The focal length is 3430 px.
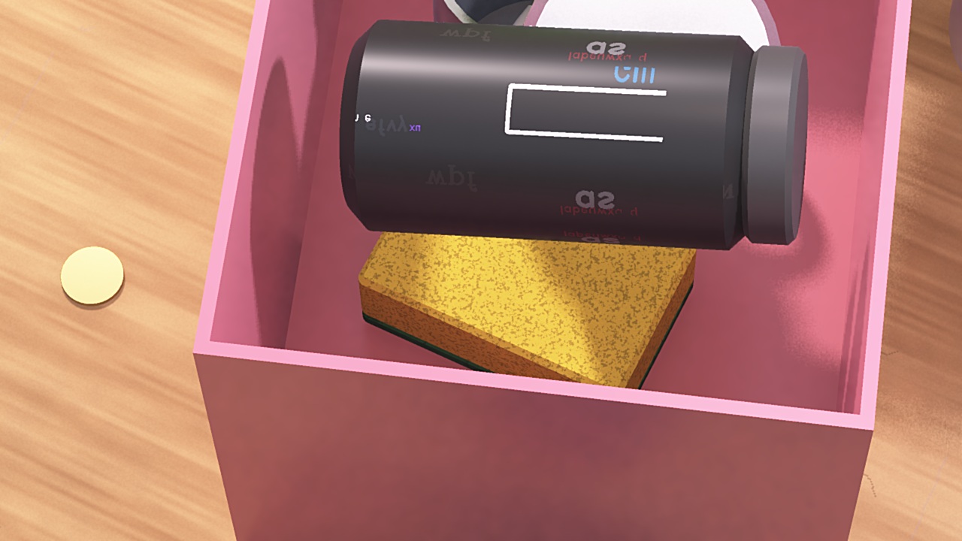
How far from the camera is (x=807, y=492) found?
1.04 meters

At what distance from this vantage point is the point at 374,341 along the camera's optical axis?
3.898 feet

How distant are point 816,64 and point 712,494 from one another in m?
0.23

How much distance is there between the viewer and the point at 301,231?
1199 millimetres

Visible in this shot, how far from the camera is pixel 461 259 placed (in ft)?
3.80

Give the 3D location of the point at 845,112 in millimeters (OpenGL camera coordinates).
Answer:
(130, 56, -1223)

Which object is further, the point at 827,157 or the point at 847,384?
the point at 827,157

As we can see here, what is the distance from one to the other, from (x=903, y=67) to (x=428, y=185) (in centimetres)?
14.9

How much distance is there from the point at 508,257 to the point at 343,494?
11.2 centimetres

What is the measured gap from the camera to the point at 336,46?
1.24 m

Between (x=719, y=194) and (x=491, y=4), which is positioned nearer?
(x=719, y=194)

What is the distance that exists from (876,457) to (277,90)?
0.25 metres

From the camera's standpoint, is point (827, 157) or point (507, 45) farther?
point (827, 157)

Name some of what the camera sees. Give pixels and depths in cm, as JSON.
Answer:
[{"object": "jar", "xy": [573, 134], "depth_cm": 102.0}, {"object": "coin", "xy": [92, 276], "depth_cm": 120.1}]

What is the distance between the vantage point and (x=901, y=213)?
120.9cm

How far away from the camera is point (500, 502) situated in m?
1.08

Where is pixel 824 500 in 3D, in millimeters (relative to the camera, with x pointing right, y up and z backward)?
(105, -70, -1047)

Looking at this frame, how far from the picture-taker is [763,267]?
119.8 centimetres
